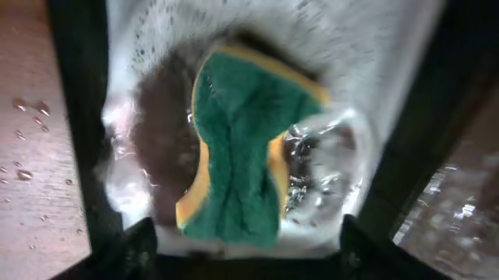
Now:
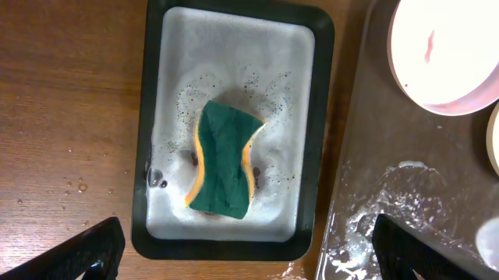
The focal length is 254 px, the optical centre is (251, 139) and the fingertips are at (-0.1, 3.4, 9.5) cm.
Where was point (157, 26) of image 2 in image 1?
out of view
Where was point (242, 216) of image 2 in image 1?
[269, 244]
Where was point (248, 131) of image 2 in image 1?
[289, 118]
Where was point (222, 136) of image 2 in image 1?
[240, 125]
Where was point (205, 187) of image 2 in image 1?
[209, 206]
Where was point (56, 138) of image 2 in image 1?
out of view
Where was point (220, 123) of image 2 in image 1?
[236, 100]
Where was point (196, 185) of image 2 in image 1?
[195, 195]
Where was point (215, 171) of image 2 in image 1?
[227, 178]
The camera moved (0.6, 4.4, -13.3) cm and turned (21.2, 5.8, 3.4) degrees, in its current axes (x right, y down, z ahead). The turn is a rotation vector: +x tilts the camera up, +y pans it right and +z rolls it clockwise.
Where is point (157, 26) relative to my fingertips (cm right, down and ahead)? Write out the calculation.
Match in image 1: out of view, so can't triangulate
Estimated depth ≈ 26.8 cm
Right of the camera ≈ -10.0 cm
Down from the camera ≈ -12.1 cm
From the fingertips = (right, down, depth) - fingertips = (-10.0, -12.1, 26.8) - (-0.1, 3.4, 9.5) = (-9.9, -15.5, 17.3) cm
Is that point where the fingertips would close? no
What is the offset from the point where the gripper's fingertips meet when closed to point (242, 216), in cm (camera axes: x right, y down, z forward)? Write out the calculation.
Match in image 1: (269, 244)
Lens distortion: small
Without the rotation = (269, 244) rotated by (-21.2, -5.8, -3.4) degrees = (256, 380)
Disparity in y = 380 - 216 = 164 px
Pixels from centre = 380 - 139 = 241 px
Depth = (focal length × move down - pixels from centre × move ahead) / disparity = (254 × 4.4 - 241 × (-13.3)) / 164 = (1117.6 - (-3205.3)) / 164 = 4322.9 / 164 = 26.4 cm
Right of the camera = (x - centre x) × depth / focal length = (242 - 251) × 26.4 / 254 = -0.9 cm
Down from the camera = (y - centre y) × depth / focal length = (216 - 139) × 26.4 / 254 = 8.0 cm
From the fingertips = (right, down, depth) - fingertips = (-0.9, 8.0, 26.4) - (-0.1, 3.4, 9.5) = (-0.8, 4.6, 16.9) cm
Is that point where the fingertips would close? no
